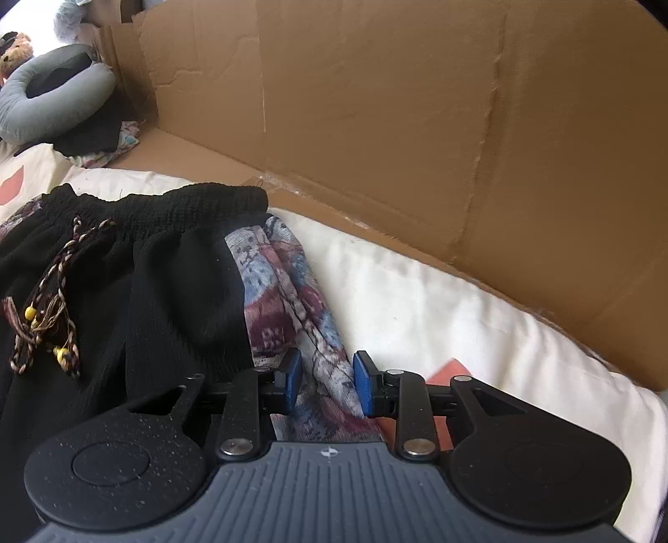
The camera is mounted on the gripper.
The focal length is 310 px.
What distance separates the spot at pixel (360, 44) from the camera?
Approximately 160 mm
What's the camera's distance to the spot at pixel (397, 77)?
Approximately 160 mm
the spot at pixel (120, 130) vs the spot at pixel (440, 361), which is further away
The spot at pixel (120, 130)
